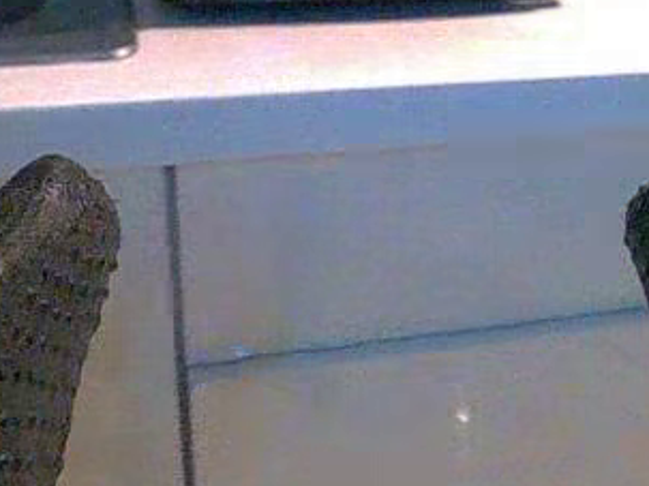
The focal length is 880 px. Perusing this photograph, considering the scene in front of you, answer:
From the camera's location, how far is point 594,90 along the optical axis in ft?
1.48

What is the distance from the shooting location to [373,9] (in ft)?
1.78

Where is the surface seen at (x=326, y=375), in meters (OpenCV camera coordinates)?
(0.001, 0.075, 0.510)

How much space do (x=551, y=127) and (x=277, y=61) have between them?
0.490 ft

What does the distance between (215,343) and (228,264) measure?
53 millimetres

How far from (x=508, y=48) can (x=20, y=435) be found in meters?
0.45

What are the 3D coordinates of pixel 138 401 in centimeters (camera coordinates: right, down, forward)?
(-10.5, 8.8, 49.6)

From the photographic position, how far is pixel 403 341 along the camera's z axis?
511mm

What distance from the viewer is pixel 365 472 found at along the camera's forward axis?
0.56 metres

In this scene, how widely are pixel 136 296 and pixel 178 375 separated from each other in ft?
0.20

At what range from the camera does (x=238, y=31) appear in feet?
1.63

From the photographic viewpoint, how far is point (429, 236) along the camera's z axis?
0.47m

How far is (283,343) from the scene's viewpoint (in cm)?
49.6

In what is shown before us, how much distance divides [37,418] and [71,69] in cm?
37.9

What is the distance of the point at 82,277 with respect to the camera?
3.75 inches

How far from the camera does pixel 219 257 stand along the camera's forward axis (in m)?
0.46

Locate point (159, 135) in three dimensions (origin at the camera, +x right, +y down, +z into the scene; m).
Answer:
(-0.078, -0.051, 0.404)
